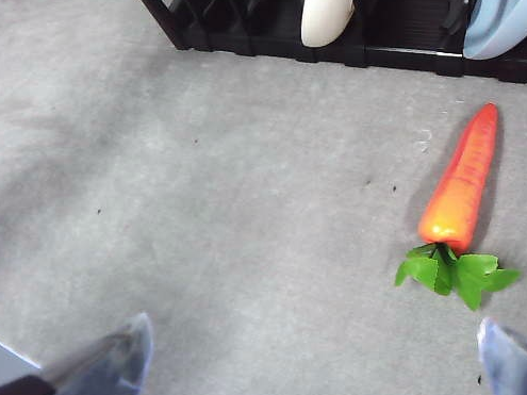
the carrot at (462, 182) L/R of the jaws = right
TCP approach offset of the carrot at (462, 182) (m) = 0.238
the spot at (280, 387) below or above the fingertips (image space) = below
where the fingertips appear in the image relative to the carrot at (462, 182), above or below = below
